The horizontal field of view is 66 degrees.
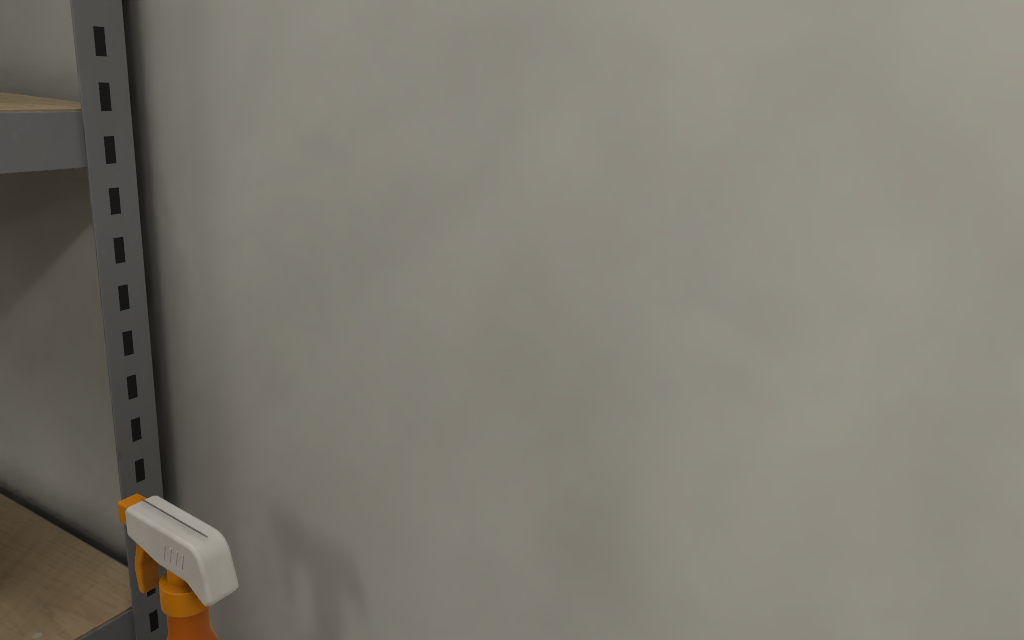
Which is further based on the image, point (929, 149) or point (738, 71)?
point (738, 71)

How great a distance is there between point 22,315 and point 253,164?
385 mm

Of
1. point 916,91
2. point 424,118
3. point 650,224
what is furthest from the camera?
point 424,118

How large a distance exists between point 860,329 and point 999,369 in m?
0.058

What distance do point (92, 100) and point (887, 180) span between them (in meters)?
0.524

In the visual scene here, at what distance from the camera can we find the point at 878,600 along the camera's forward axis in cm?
39.9

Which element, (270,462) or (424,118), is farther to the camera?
(270,462)

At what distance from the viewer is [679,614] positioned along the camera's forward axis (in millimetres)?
462

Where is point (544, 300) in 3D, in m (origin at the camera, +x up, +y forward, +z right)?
(0.011, 0.461, 0.019)

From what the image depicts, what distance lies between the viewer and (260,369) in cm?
60.9

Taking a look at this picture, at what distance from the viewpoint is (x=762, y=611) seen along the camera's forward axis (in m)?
0.434

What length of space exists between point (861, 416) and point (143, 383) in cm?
54.5

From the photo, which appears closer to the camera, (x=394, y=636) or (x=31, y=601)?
(x=394, y=636)

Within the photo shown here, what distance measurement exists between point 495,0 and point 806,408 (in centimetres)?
27.1

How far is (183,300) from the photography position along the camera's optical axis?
64.0 cm

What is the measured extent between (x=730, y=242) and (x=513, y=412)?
0.568ft

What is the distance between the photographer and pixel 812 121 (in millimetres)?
363

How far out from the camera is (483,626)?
1.798 ft

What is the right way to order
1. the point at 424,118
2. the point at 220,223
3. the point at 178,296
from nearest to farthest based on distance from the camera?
the point at 424,118, the point at 220,223, the point at 178,296

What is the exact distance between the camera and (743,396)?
41.1cm

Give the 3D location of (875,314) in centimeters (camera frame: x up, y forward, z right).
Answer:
(0.3, 36.8, 16.9)

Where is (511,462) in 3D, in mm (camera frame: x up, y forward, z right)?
(-90, 502, 0)

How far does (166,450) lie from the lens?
70.3 centimetres
